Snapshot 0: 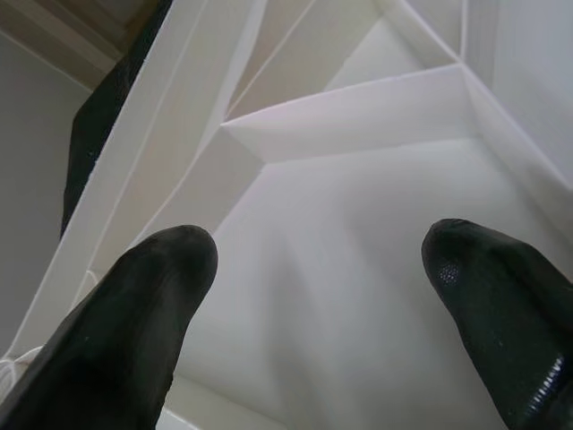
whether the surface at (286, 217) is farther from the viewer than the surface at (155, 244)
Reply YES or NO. YES
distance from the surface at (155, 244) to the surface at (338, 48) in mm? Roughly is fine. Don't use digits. one hundred forty-nine millimetres
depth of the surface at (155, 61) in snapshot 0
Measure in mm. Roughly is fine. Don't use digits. two hundred twenty-six millimetres
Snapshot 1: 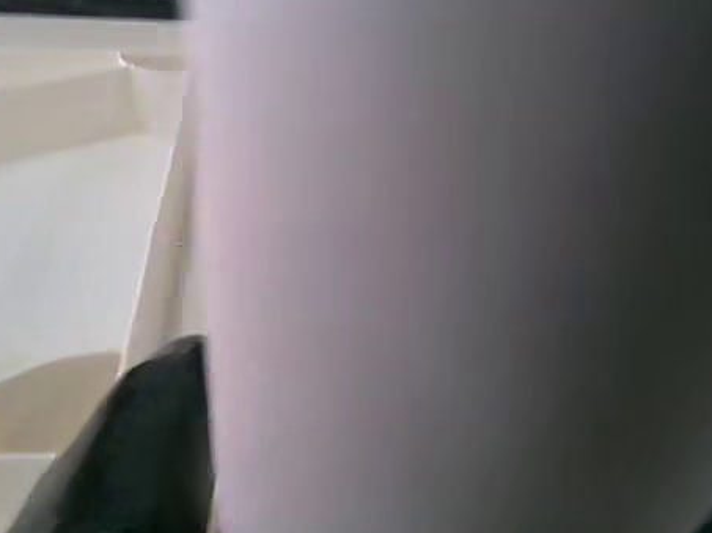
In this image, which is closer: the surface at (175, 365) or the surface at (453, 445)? the surface at (453, 445)
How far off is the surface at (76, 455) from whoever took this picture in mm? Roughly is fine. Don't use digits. sixty-four millimetres
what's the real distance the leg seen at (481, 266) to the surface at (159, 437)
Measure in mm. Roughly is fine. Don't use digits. thirty-nine millimetres
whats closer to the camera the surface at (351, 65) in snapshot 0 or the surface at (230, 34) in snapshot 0 the surface at (351, 65) in snapshot 0
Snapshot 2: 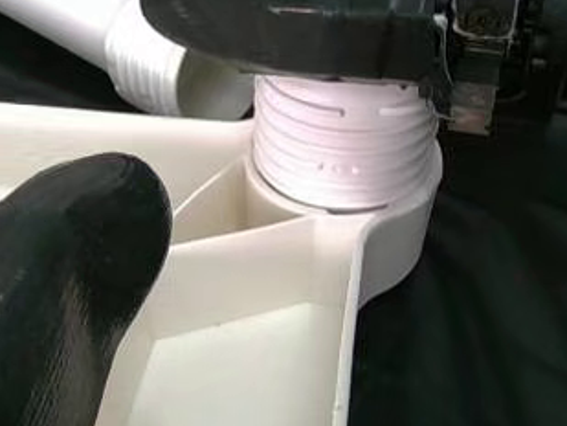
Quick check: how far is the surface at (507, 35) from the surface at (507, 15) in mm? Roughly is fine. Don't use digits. four millimetres
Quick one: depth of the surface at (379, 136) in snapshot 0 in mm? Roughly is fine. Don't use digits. one hundred forty-four millimetres
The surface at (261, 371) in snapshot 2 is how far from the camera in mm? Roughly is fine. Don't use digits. one hundred seventy-four millimetres
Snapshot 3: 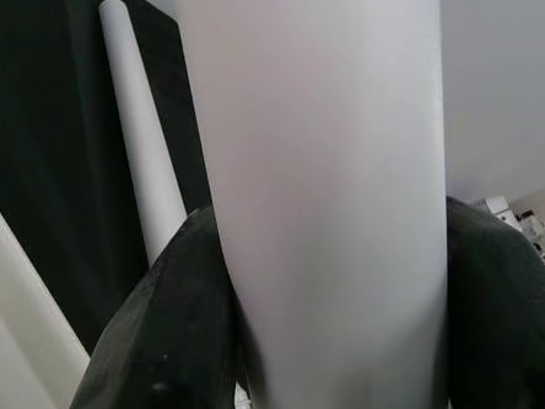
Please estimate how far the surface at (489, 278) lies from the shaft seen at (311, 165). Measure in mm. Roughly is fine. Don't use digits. twenty-seven millimetres
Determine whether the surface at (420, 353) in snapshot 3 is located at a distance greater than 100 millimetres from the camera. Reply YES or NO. NO
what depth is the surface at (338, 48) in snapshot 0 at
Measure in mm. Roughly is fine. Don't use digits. one hundred eighty-six millimetres
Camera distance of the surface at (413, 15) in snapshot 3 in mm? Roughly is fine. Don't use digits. sixty millimetres
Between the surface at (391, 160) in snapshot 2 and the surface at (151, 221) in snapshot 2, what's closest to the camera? the surface at (151, 221) in snapshot 2
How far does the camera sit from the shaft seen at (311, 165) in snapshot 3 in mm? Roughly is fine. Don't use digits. fifty-nine millimetres
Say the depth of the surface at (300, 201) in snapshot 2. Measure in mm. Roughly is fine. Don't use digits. one hundred eighty-one millimetres
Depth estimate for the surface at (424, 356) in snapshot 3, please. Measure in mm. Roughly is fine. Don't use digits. sixty-eight millimetres
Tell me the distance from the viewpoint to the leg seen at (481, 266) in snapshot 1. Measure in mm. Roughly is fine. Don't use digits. forty-five millimetres
